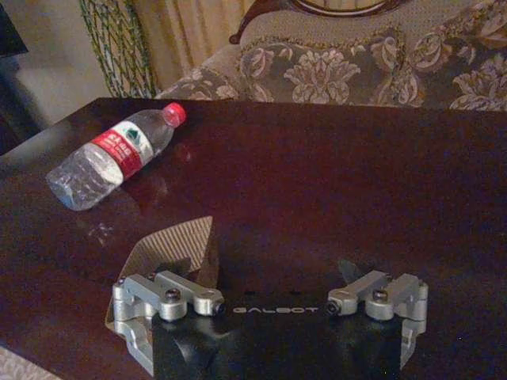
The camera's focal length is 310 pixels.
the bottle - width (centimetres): 6
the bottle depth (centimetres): 37
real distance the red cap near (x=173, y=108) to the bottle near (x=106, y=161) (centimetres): 14
